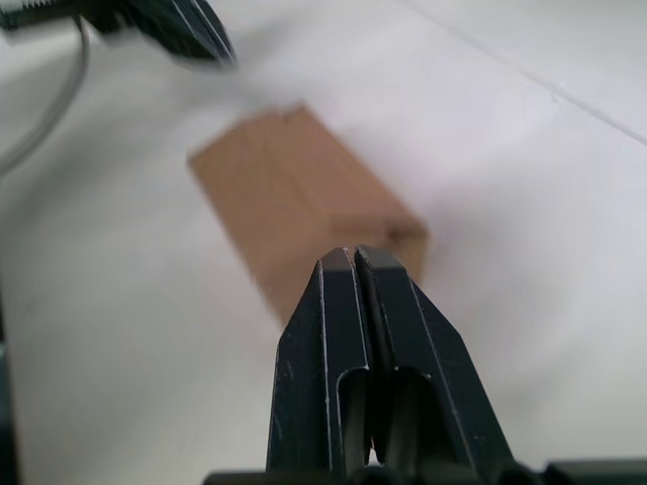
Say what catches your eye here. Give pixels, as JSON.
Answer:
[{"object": "box", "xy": [303, 202]}]

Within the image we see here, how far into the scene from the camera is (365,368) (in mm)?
60

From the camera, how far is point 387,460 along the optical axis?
0.06 meters

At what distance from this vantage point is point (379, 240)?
0.14 metres

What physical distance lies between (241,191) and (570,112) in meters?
0.20

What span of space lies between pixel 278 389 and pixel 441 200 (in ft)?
0.58

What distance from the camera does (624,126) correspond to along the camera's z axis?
0.22 meters

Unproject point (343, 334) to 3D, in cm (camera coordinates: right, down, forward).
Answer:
(0.3, 1.6, 6.4)

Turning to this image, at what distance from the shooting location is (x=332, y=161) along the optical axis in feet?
0.56

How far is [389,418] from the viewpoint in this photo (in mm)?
64

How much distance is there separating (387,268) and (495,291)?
131mm

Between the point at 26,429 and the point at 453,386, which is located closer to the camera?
the point at 453,386

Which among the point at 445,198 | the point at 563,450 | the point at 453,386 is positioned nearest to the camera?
the point at 453,386

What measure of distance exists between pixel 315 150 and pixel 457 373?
0.13 m

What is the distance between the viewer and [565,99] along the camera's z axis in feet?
0.78

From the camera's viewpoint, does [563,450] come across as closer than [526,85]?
Yes

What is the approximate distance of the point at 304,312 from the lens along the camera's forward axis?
2.78 inches

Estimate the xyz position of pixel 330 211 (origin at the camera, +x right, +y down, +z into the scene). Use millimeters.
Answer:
(2, -10, 151)
